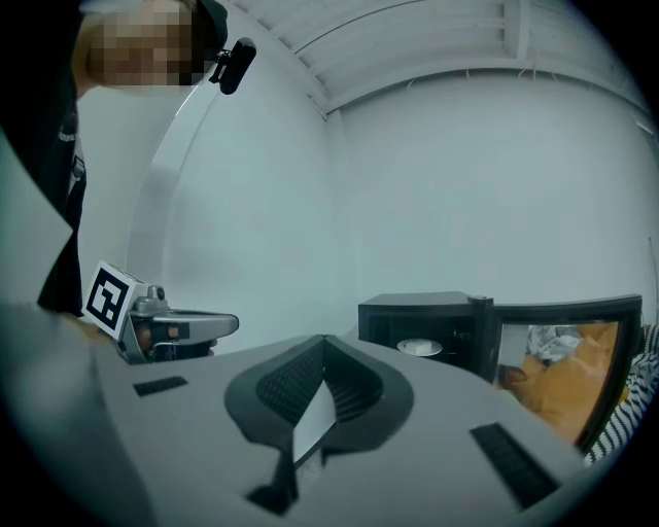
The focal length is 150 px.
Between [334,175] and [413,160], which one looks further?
[334,175]

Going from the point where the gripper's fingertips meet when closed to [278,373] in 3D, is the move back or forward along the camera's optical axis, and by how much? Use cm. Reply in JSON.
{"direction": "back", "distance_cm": 4.6}

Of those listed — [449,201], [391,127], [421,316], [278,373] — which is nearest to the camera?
[278,373]

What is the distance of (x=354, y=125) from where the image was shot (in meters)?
1.116

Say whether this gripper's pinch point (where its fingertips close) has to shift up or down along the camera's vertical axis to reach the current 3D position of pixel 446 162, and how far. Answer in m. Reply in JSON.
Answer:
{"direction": "up", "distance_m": 0.671}

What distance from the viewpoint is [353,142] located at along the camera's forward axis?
1.105 meters

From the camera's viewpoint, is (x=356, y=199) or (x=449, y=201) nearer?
(x=449, y=201)

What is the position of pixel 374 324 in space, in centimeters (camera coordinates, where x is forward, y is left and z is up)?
(48.7, -15.0, -21.3)

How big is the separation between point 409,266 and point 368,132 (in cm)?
111.4

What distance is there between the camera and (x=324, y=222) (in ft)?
3.261

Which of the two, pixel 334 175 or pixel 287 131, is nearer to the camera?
pixel 287 131

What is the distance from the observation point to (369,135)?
1.035 metres

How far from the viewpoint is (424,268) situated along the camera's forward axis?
78.3cm

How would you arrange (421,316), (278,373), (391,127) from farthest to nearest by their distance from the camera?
(391,127), (421,316), (278,373)

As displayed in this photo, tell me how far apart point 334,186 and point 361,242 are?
19.68 inches

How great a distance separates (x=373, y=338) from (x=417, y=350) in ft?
0.491

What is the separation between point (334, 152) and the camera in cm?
116.1

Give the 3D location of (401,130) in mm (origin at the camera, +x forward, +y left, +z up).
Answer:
(899, -535, 980)

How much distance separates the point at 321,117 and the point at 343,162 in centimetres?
61.7

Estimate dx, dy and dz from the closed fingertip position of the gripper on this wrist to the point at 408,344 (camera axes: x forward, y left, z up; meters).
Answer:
(0.359, -0.279, -0.234)

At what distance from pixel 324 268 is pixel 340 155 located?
932mm

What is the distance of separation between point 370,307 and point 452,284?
0.574 metres

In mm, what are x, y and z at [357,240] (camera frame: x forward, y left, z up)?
(1009, -187, 137)

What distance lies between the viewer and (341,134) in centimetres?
115.2

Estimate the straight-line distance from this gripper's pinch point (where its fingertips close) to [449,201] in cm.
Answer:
101.4

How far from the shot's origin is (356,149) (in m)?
1.082

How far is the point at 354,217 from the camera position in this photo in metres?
1.036
